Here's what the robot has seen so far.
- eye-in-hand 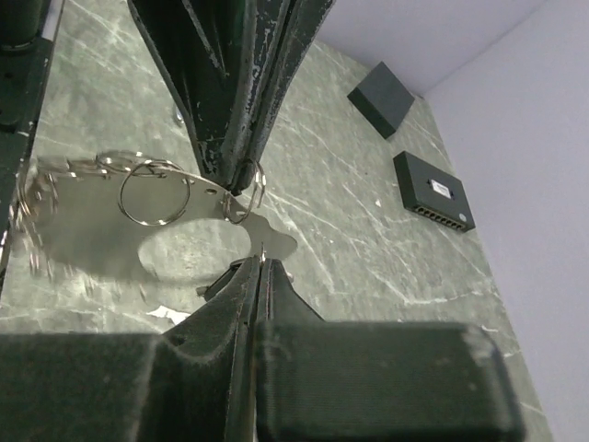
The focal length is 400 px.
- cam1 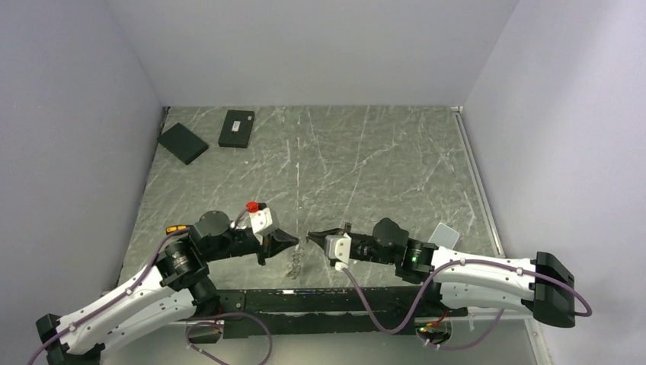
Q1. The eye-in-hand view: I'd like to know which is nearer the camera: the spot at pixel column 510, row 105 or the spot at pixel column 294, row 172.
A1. the spot at pixel column 294, row 172

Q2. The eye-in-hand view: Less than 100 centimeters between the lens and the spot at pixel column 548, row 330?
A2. yes

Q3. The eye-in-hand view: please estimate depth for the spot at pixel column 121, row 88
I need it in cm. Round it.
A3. 40 centimeters

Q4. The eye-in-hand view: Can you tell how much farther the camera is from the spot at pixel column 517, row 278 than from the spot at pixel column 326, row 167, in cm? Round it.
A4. 13 centimeters

